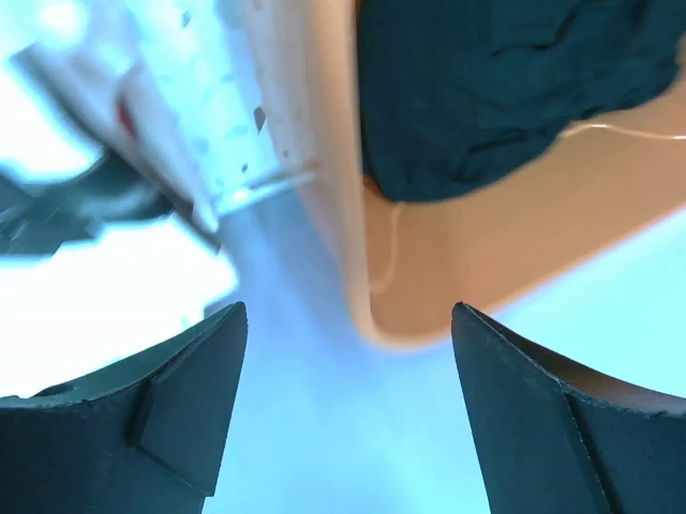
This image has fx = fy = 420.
Point <329, 85> is at a depth of 124mm.
The picture puts point <448, 95> at a depth of 280mm.
The camera is separated from point <36, 221> by 182mm.
Judging by eye, point <101, 321> is 220mm from the camera.
